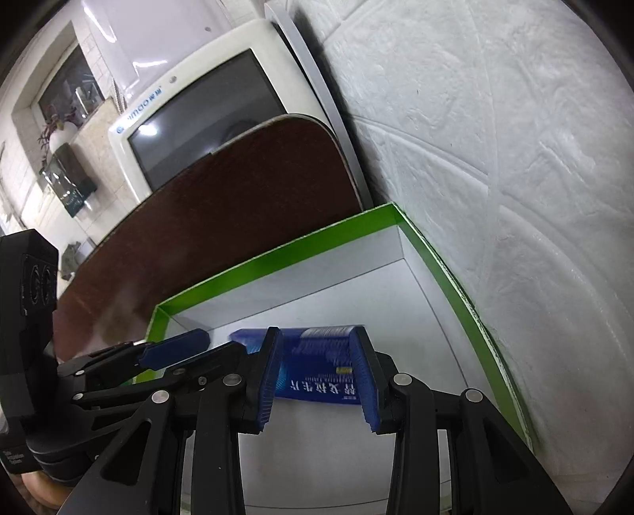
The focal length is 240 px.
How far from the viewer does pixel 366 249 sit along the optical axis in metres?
0.221

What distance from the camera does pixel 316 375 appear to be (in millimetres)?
146

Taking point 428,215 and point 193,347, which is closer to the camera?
point 428,215

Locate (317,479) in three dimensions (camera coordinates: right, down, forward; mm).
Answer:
(1, 149, 126)

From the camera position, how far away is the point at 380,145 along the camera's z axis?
15.7 cm

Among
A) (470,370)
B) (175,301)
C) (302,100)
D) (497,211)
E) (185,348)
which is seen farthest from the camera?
(175,301)

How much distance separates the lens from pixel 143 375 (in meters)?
0.181

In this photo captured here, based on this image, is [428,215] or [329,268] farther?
[329,268]

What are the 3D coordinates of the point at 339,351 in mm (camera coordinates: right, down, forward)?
(15, 50, 144)

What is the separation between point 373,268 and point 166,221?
204 mm

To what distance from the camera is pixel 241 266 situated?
0.720 ft

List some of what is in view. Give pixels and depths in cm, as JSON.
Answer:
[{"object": "blue box", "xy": [313, 380], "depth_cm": 14.6}]

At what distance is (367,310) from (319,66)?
0.235 metres

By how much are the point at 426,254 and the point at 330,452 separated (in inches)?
6.18

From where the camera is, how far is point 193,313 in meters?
0.253

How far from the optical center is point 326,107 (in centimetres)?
18.3

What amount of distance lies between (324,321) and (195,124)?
0.750ft

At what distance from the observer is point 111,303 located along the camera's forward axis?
246mm
